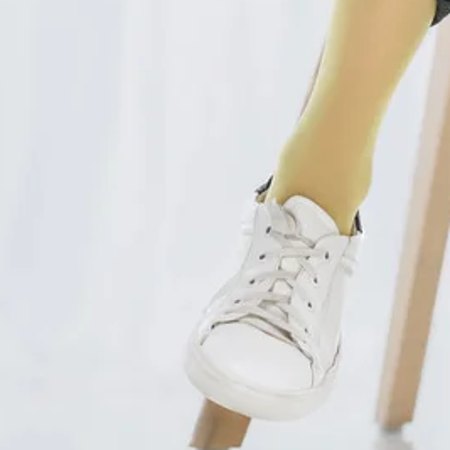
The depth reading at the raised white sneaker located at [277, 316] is 1.3 metres.
